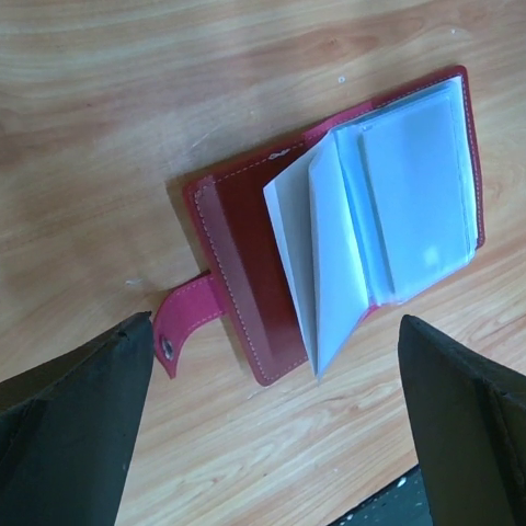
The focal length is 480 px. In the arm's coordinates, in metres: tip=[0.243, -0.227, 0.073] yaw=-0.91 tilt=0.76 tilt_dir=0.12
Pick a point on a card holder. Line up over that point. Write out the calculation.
Card holder: at (246, 293)
Where the gripper would land: (213, 275)
Gap right in the picture ≈ 0.014 m
Gap up in the picture ≈ -0.008 m
Picture right, in the arm's axes = (cos(yaw), sin(yaw)) = (cos(-0.91), sin(-0.91)) = (0.614, -0.790)
Picture up, in the arm's axes = (-sin(yaw), cos(yaw)) = (0.790, 0.614)
Move = gap right × picture right + gap up × picture up = 0.014 × (0.614, -0.790) + (-0.008) × (0.790, 0.614) = (0.002, -0.016) m
Goal = tip + move = (0.243, -0.227) + (0.002, -0.016) = (0.245, -0.243) m
Distance to move = √(0.002² + (-0.016)²) = 0.016 m
Lined up already (within 0.02 m)? 0.016 < 0.02, so yes
